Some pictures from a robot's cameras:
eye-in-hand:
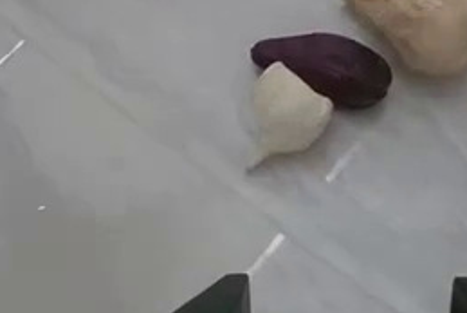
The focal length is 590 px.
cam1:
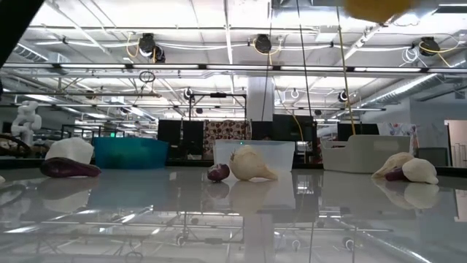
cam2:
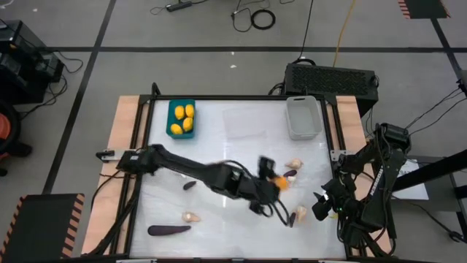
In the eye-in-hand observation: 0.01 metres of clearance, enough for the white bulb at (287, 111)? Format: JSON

{"value": false}

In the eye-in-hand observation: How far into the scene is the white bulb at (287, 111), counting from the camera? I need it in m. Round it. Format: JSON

{"value_m": 0.23}

